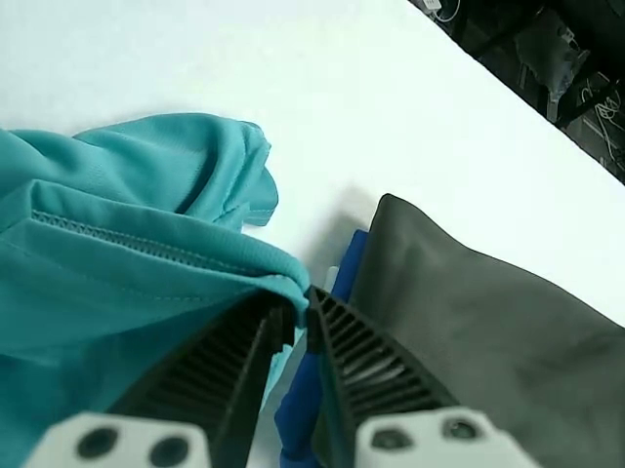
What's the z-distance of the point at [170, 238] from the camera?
The point at [170, 238] is at a depth of 5.5 inches.
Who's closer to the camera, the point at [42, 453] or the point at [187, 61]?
Between the point at [42, 453] and the point at [187, 61], the lens is nearest to the point at [42, 453].
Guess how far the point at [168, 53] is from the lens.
Measured from the camera, the point at [168, 53] is 9.1 inches away.
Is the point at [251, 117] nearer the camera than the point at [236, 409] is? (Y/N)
N.
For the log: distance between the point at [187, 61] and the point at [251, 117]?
The distance of the point at [187, 61] from the point at [251, 117] is about 1.7 inches.
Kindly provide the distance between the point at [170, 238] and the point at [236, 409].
The 3D distance between the point at [170, 238] and the point at [236, 409] comes to 2.7 inches.
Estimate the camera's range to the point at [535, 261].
The z-distance from the camera to the point at [535, 261] is 12.5 inches.
